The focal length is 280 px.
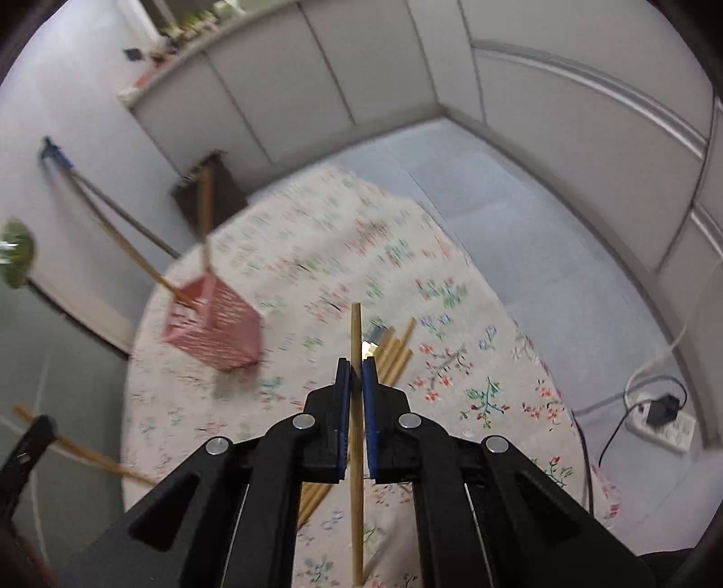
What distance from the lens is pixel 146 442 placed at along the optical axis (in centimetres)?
29.7

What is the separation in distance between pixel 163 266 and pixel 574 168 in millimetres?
1275

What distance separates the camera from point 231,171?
1087 millimetres

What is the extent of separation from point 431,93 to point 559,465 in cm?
135.5

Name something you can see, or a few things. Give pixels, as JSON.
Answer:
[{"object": "light wooden chopstick", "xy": [356, 407]}, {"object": "power strip", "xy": [681, 433]}]

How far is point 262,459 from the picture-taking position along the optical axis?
0.199ft

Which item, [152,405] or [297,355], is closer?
[297,355]

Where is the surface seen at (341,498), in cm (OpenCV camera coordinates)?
(-1.3, 17.4, 19.8)

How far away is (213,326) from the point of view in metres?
0.252

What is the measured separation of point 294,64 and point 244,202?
0.634m

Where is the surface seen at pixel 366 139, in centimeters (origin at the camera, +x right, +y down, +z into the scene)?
(4.4, -73.0, 112.6)

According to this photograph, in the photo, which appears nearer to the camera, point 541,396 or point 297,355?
point 541,396

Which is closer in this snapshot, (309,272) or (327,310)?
(327,310)

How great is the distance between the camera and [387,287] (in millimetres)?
307

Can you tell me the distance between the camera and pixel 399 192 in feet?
2.748

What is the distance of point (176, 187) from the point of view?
0.939 metres

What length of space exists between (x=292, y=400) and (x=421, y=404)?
131mm

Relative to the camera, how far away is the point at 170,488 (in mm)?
45
